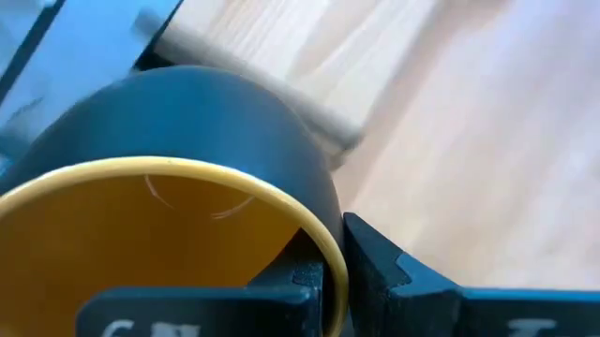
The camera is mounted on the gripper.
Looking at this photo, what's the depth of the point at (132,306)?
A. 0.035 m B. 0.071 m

A.

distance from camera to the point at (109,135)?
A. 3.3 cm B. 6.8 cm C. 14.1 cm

B.

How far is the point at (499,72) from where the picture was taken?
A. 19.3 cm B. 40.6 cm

B.

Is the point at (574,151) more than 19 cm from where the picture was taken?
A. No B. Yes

B.

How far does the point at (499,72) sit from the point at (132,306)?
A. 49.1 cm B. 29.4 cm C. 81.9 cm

A.

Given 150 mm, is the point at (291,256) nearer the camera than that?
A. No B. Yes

B.

